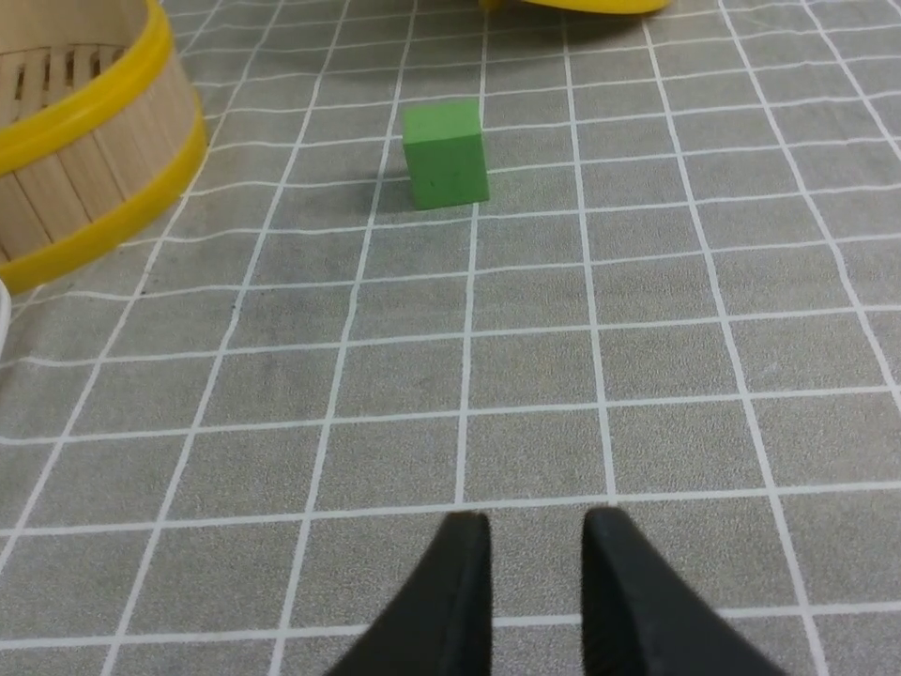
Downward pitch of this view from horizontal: 41 deg
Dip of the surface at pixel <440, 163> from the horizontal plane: 88 deg
